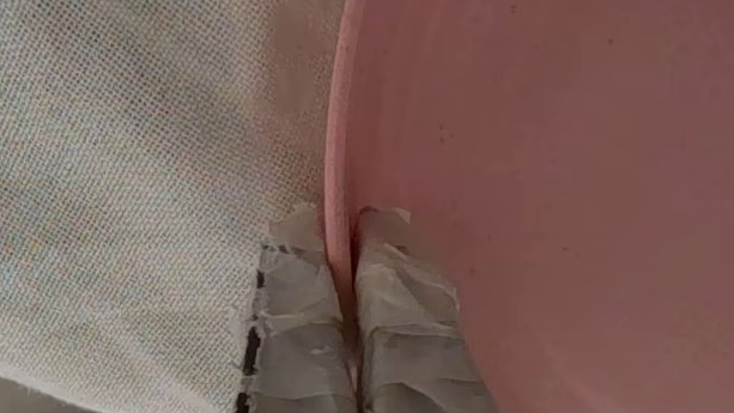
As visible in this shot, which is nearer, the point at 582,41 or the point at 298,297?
the point at 298,297

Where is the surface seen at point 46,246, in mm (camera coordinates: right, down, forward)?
(-52, 6, 121)

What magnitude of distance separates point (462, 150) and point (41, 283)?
0.084m

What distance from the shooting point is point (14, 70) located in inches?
4.31

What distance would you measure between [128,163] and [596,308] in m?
0.113

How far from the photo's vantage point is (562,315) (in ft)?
0.588

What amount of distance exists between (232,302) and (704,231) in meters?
0.113

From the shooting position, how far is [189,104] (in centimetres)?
11.6

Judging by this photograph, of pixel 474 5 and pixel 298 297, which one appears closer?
pixel 298 297

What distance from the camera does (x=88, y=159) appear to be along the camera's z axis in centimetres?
11.6

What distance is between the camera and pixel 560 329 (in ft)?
0.588

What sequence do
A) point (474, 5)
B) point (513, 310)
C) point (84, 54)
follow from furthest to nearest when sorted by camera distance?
point (513, 310)
point (474, 5)
point (84, 54)

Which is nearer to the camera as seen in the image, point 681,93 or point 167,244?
point 167,244

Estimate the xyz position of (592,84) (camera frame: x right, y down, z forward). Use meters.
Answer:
(0.046, -0.025, 0.170)

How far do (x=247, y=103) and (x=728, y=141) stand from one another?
0.116 metres

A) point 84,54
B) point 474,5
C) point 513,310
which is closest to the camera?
point 84,54

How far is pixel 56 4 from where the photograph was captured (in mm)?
108

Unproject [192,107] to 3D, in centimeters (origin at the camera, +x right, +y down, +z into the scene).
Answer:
(-2.6, -1.5, 11.6)

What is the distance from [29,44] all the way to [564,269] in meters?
0.121

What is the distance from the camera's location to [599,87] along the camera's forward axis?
17.1 cm

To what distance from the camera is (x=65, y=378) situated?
136mm

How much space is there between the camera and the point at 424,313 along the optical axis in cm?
12.3

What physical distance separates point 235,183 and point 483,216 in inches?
2.50
